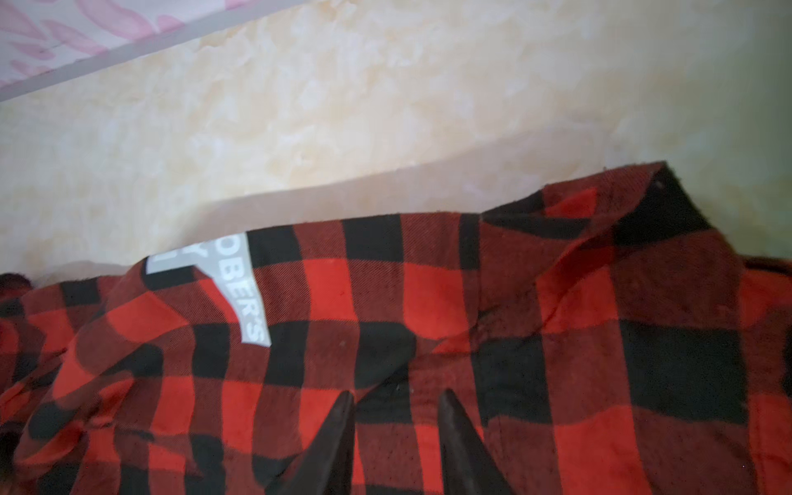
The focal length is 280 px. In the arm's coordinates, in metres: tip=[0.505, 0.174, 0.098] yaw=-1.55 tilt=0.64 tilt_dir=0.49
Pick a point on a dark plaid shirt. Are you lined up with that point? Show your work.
Dark plaid shirt: at (598, 327)
Spot straight below the gripper: (429, 353)
Offset right in the picture ≈ 0.083 m
Offset up in the picture ≈ 0.018 m
Picture right, in the arm's axes = (cos(yaw), sin(yaw)) = (cos(-1.55), sin(-1.55)) = (0.021, -1.000)
Picture up, in the arm's axes = (-sin(yaw), cos(yaw)) = (1.000, 0.021)
Move = offset right × picture right + offset up × picture up = 0.083 × (0.021, -1.000) + 0.018 × (1.000, 0.021) = (0.020, -0.083) m
Goal = tip + move = (0.505, 0.174) + (0.020, -0.083) = (0.525, 0.091) m
Length of the move = √(0.020² + (-0.083)²) = 0.085 m
Lined up (within 0.02 m)? 0.085 ≥ 0.02, so no
